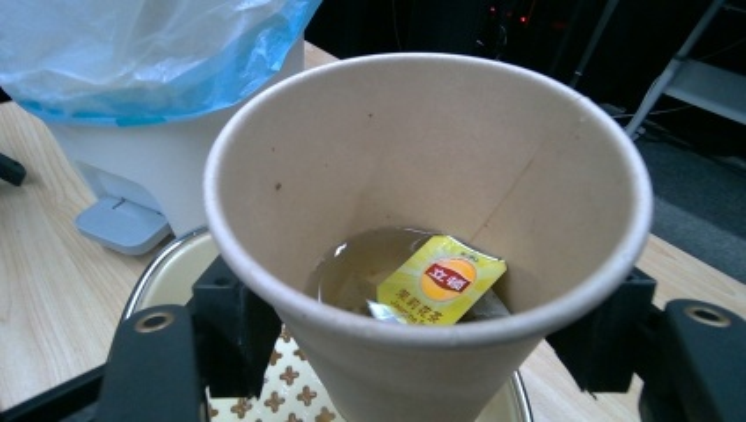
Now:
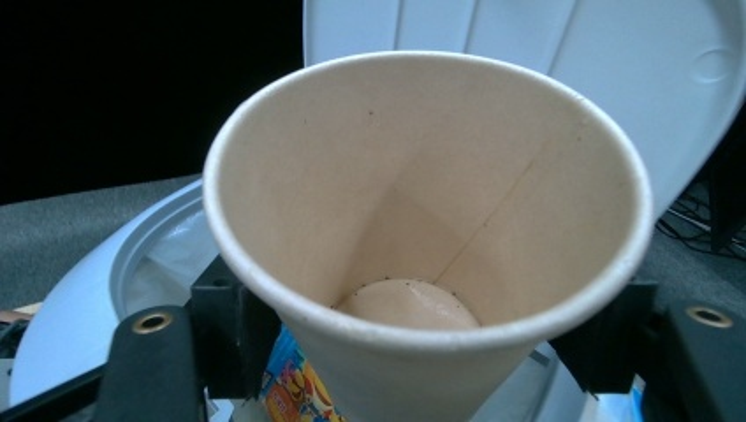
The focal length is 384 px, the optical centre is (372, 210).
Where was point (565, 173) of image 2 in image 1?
moved
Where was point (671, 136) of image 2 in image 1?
out of view
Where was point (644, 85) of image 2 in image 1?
out of view
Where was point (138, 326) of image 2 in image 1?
on the gripper
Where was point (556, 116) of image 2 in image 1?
moved
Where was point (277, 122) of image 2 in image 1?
moved
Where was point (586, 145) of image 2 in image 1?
moved
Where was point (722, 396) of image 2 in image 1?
on the gripper
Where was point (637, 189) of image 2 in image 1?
on the gripper
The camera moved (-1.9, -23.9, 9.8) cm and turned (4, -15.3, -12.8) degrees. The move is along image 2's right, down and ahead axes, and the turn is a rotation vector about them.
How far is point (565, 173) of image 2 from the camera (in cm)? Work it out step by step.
Match in image 1: it moved, so can't triangulate
Depth ≈ 8.0 cm
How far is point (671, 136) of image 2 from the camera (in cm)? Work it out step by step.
Match in image 1: out of view, so can't triangulate
Depth ≈ 11.1 cm
